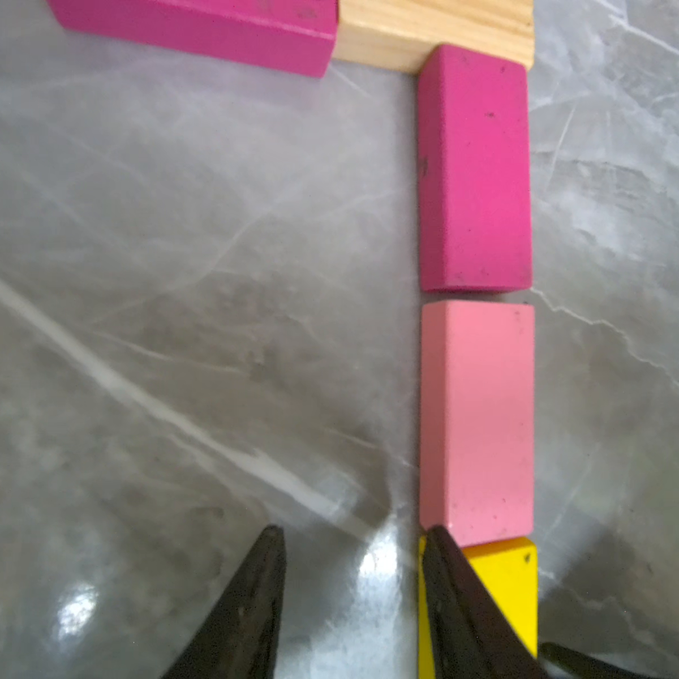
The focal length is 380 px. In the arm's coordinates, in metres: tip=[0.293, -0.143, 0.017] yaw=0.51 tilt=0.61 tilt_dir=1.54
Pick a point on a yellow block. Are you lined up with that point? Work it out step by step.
Yellow block: pixel (506, 587)
Going straight down, the gripper lands at: (342, 534)
Error right in the image ~ 0.042 m
Error up in the image ~ -0.013 m
Image right, in the arm's axes = (cos(yaw), sin(yaw)) = (cos(0.51), sin(0.51)) = (0.873, 0.488)
Image up, in the arm's axes = (-sin(yaw), cos(yaw)) = (-0.488, 0.873)
Move = error right * image right + error up * image up = 0.042 * (0.873, 0.488) + (-0.013) * (-0.488, 0.873) = (0.043, 0.009) m
Target = tip + move = (0.293, -0.143) + (0.043, 0.009) = (0.336, -0.134) m
Length of the move = sqrt(0.043**2 + 0.009**2) = 0.044 m
Lined up (within 0.02 m)? 0.044 >= 0.02, so no
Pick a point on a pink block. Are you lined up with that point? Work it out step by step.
Pink block: pixel (477, 424)
Going straight down, the gripper lands at: (342, 534)
Error right in the image ~ 0.033 m
Error up in the image ~ 0.028 m
Image right, in the arm's axes = (cos(yaw), sin(yaw)) = (cos(0.51), sin(0.51)) = (0.873, 0.488)
Image up, in the arm's axes = (-sin(yaw), cos(yaw)) = (-0.488, 0.873)
Move = error right * image right + error up * image up = 0.033 * (0.873, 0.488) + 0.028 * (-0.488, 0.873) = (0.015, 0.041) m
Target = tip + move = (0.293, -0.143) + (0.015, 0.041) = (0.308, -0.102) m
Length of the move = sqrt(0.015**2 + 0.041**2) = 0.044 m
Lined up (within 0.02 m)? 0.044 >= 0.02, so no
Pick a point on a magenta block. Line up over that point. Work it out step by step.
Magenta block: pixel (473, 171)
Going straight down, the gripper lands at: (342, 534)
Error right in the image ~ 0.032 m
Error up in the image ~ 0.092 m
Image right, in the arm's axes = (cos(yaw), sin(yaw)) = (cos(0.51), sin(0.51)) = (0.873, 0.488)
Image up, in the arm's axes = (-sin(yaw), cos(yaw)) = (-0.488, 0.873)
Move = error right * image right + error up * image up = 0.032 * (0.873, 0.488) + 0.092 * (-0.488, 0.873) = (-0.017, 0.096) m
Target = tip + move = (0.293, -0.143) + (-0.017, 0.096) = (0.276, -0.047) m
Length of the move = sqrt((-0.017)**2 + 0.096**2) = 0.097 m
Already lined up (within 0.02 m)? 0.097 >= 0.02, so no
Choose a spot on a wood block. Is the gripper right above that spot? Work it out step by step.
Wood block: pixel (435, 29)
Going straight down, the gripper lands at: (342, 534)
Error right in the image ~ 0.021 m
Error up in the image ~ 0.126 m
Image right, in the arm's axes = (cos(yaw), sin(yaw)) = (cos(0.51), sin(0.51)) = (0.873, 0.488)
Image up, in the arm's axes = (-sin(yaw), cos(yaw)) = (-0.488, 0.873)
Move = error right * image right + error up * image up = 0.021 * (0.873, 0.488) + 0.126 * (-0.488, 0.873) = (-0.043, 0.120) m
Target = tip + move = (0.293, -0.143) + (-0.043, 0.120) = (0.250, -0.023) m
Length of the move = sqrt((-0.043)**2 + 0.120**2) = 0.127 m
Lined up (within 0.02 m)? 0.127 >= 0.02, so no
